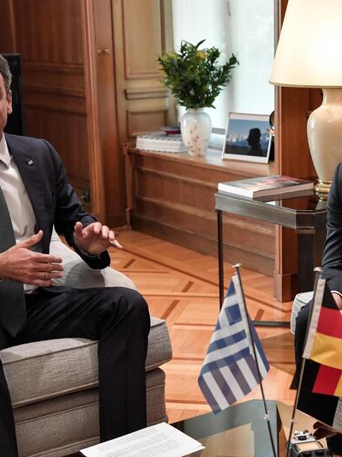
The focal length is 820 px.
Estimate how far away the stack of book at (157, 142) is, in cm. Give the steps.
Opposite edges: (135, 141), (183, 144)
Physical size ≈ 28.8 cm
Size in pixels = √((183 − 135)² + (144 − 141)²) = 48 px
Distance = focal length × physical size ÷ size in pixels = 820 × 28.8 ÷ 48 = 492.0 cm
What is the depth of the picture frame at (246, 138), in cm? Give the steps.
Opposite edges: (247, 113), (247, 162)
Physical size ≈ 26.1 cm
Size in pixels = 162 − 113 = 49 px
Distance = focal length × physical size ÷ size in pixels = 820 × 26.1 ÷ 49 = 436.8 cm
